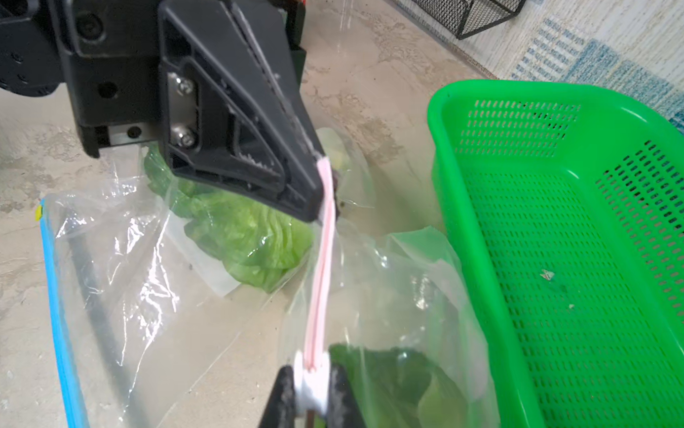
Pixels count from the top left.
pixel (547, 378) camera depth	32.8 cm
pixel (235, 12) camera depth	11.8 cm
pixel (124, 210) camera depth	34.6 cm
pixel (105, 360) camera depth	27.2 cm
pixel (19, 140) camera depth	37.5 cm
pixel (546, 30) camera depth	51.5 cm
